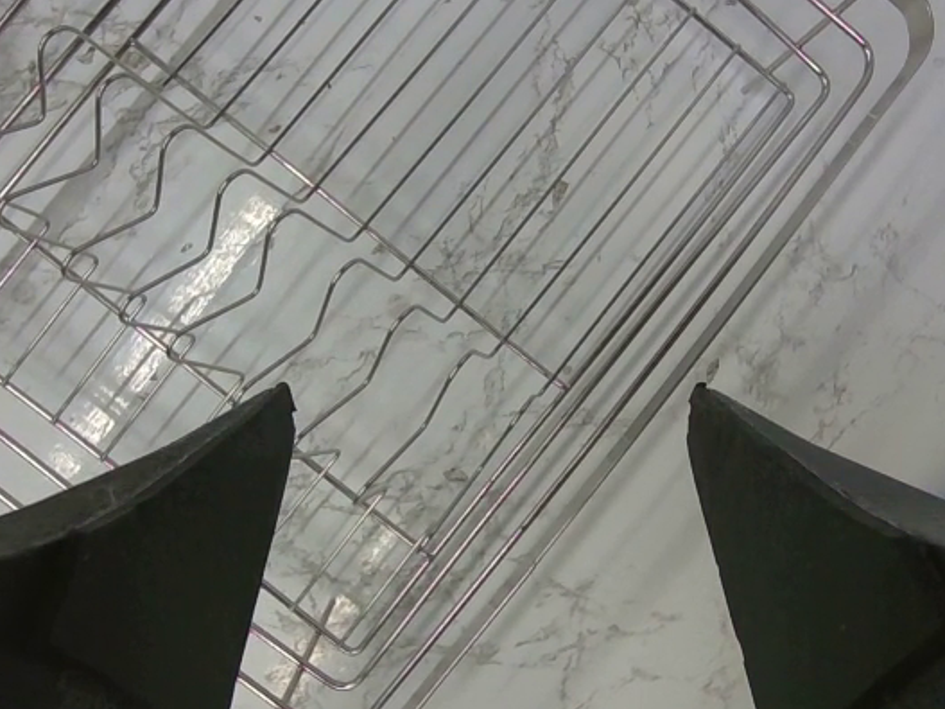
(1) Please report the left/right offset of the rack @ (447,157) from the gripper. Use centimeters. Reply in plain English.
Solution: To line the gripper up with the rack @ (447,157), it needs to move 2.3 cm to the left.
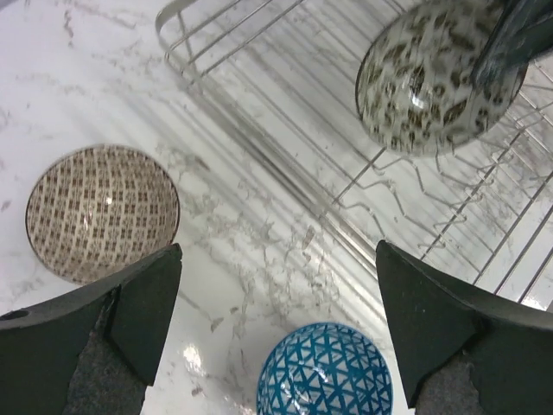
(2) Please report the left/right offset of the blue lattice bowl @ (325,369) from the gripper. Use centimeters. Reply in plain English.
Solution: To line the gripper up with the blue lattice bowl @ (325,369), it needs to move 3.6 cm to the right.
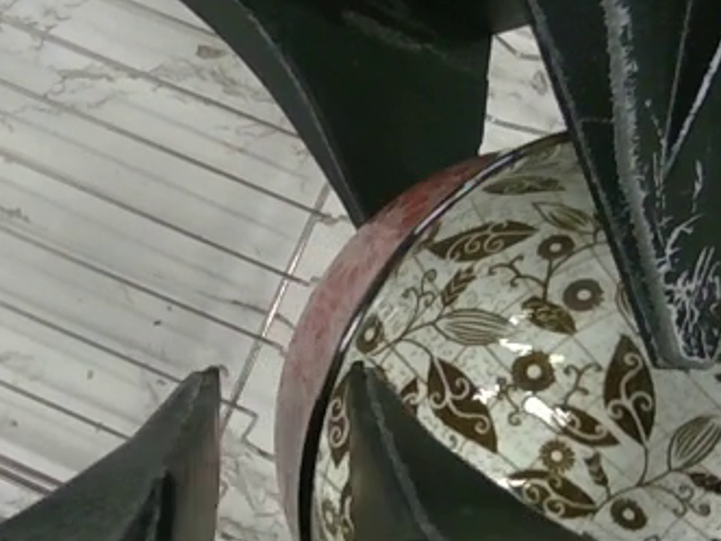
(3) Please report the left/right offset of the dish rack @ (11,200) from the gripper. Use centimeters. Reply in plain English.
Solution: To line the gripper up with the dish rack @ (11,200), it needs to move 12.8 cm to the left.
